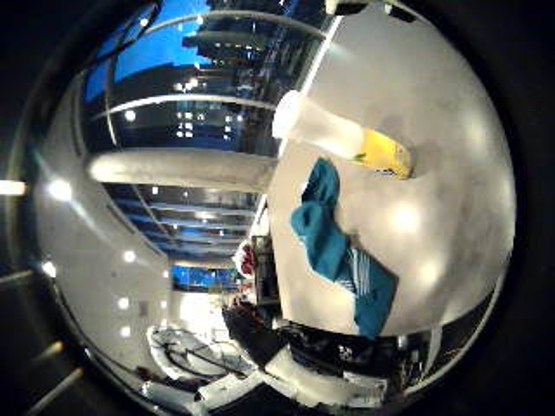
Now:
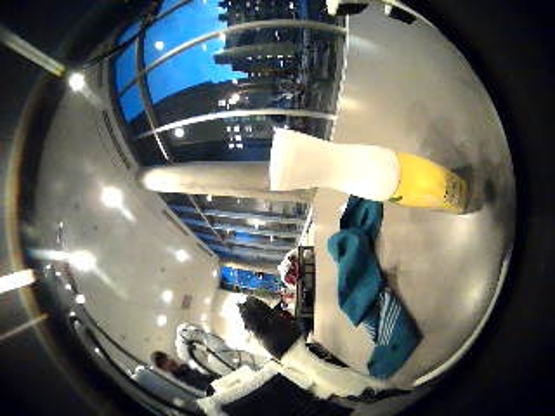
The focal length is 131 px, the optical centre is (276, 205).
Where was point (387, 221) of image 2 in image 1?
[344, 193]
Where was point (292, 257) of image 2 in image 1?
[246, 247]
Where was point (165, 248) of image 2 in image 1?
[114, 250]
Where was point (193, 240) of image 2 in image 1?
[140, 238]
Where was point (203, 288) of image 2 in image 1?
[158, 291]
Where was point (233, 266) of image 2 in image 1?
[183, 264]
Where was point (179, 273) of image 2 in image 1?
[131, 276]
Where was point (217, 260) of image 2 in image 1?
[166, 260]
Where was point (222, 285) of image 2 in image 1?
[176, 286]
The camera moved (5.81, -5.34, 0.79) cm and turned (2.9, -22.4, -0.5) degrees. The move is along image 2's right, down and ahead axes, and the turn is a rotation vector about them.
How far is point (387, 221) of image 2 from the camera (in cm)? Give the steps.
Match in image 1: (344, 193)
Lens distortion: too large to triangulate
Depth ≈ 24.6 cm
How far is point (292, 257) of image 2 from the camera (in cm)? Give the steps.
Match in image 1: (246, 247)
Lens distortion: small
With the camera's turn undone = (246, 247) rotated by (-2.9, 22.4, 0.5) degrees = (297, 254)
Disparity in x = 297 − 292 = 5 px, too small to triangulate
Depth ≈ 193.2 cm
